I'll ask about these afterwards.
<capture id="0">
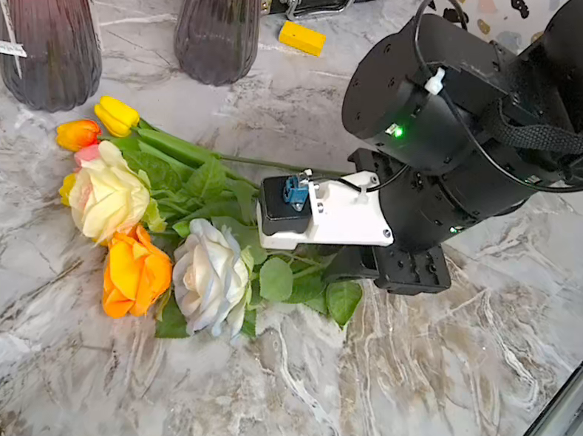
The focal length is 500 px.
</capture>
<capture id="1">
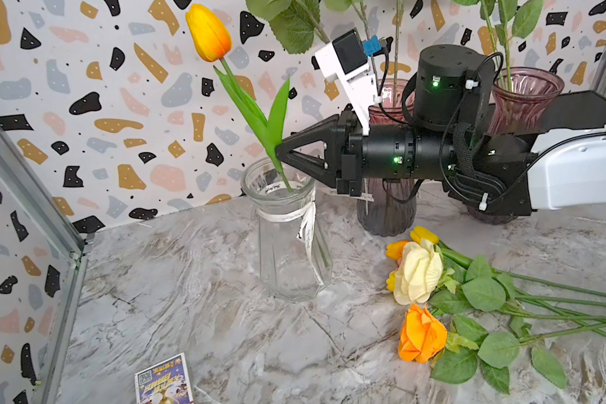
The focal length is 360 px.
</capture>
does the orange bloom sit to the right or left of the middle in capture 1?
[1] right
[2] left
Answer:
1
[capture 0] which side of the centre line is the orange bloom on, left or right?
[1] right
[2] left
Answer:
2
